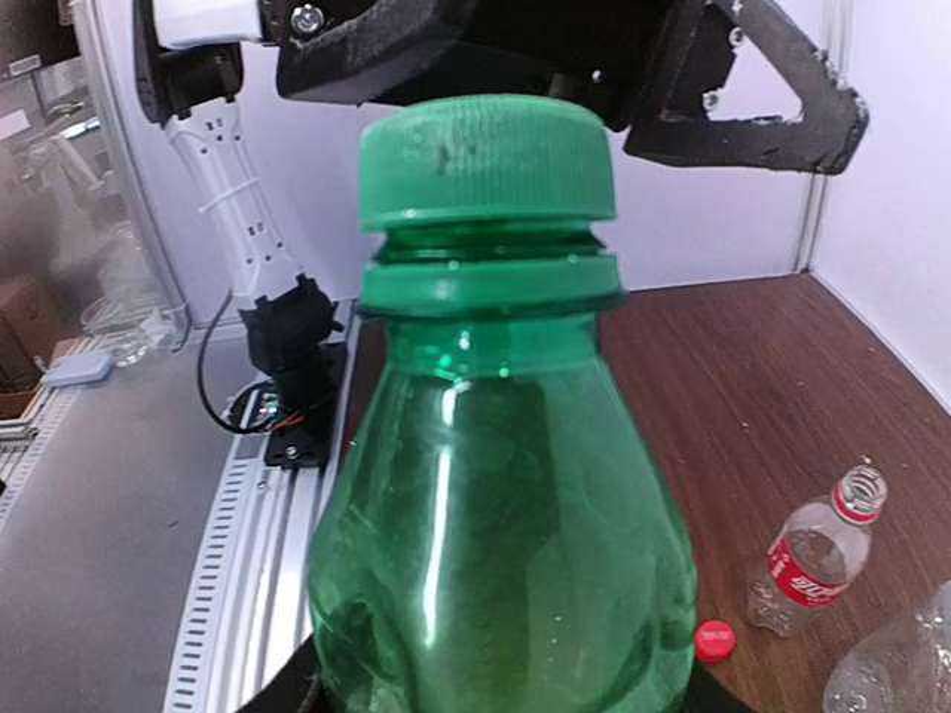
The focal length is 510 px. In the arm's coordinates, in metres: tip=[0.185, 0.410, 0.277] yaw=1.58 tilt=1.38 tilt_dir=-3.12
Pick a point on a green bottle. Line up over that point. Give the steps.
Green bottle: pixel (502, 568)
Where the gripper would land: (490, 623)
Offset right in the picture ≈ 0.005 m
Offset up in the picture ≈ -0.014 m, ignoring height (the point only appears above the landing spot because of the viewpoint)
Picture right, in the arm's axes = (cos(yaw), sin(yaw)) = (cos(1.58), sin(1.58)) = (-0.009, 1.000)
Picture up, in the arm's axes = (-sin(yaw), cos(yaw)) = (-1.000, -0.009)
Move = offset right · picture right + offset up · picture up = 0.005 · (-0.009, 1.000) + (-0.014) · (-1.000, -0.009) = (0.014, 0.005) m
Goal = tip + move = (0.185, 0.410) + (0.014, 0.005) = (0.199, 0.415) m
Length of the move = √(0.014² + 0.005²) = 0.015 m
Lined up already (within 0.02 m)? 0.015 < 0.02, so yes
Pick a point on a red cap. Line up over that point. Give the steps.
Red cap: pixel (715, 637)
Where the gripper would land: (490, 623)
Offset right in the picture ≈ 0.141 m
Offset up in the picture ≈ 0.079 m, ignoring height (the point only appears below the landing spot because of the viewpoint)
Picture right, in the arm's axes = (cos(yaw), sin(yaw)) = (cos(1.58), sin(1.58)) = (-0.009, 1.000)
Picture up, in the arm's axes = (-sin(yaw), cos(yaw)) = (-1.000, -0.009)
Move = offset right · picture right + offset up · picture up = 0.141 · (-0.009, 1.000) + 0.079 · (-1.000, -0.009) = (-0.080, 0.140) m
Goal = tip + move = (0.185, 0.410) + (-0.080, 0.140) = (0.105, 0.550) m
Length of the move = √((-0.080)² + 0.140²) = 0.161 m
Lined up already (within 0.02 m)? 0.161 ≥ 0.02, so no
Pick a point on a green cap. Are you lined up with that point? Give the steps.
Green cap: pixel (473, 156)
Where the gripper would land: (490, 623)
Offset right in the picture ≈ 0.005 m, ignoring height (the point only appears left of the landing spot because of the viewpoint)
Offset up in the picture ≈ 0.010 m
Picture right, in the arm's axes = (cos(yaw), sin(yaw)) = (cos(1.58), sin(1.58)) = (-0.009, 1.000)
Picture up, in the arm's axes = (-sin(yaw), cos(yaw)) = (-1.000, -0.009)
Move = offset right · picture right + offset up · picture up = 0.005 · (-0.009, 1.000) + 0.010 · (-1.000, -0.009) = (-0.010, 0.005) m
Goal = tip + move = (0.185, 0.410) + (-0.010, 0.005) = (0.175, 0.415) m
Length of the move = √((-0.010)² + 0.005²) = 0.011 m
Lined up (within 0.02 m)? 0.011 < 0.02, so yes
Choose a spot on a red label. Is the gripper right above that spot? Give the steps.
Red label: pixel (810, 593)
Where the gripper would land: (490, 623)
Offset right in the picture ≈ 0.185 m
Offset up in the picture ≈ 0.068 m
Picture right, in the arm's axes = (cos(yaw), sin(yaw)) = (cos(1.58), sin(1.58)) = (-0.009, 1.000)
Picture up, in the arm's axes = (-sin(yaw), cos(yaw)) = (-1.000, -0.009)
Move = offset right · picture right + offset up · picture up = 0.185 · (-0.009, 1.000) + 0.068 · (-1.000, -0.009) = (-0.070, 0.184) m
Goal = tip + move = (0.185, 0.410) + (-0.070, 0.184) = (0.115, 0.594) m
Length of the move = √((-0.070)² + 0.184²) = 0.197 m
Lined up (within 0.02 m)? 0.197 ≥ 0.02, so no
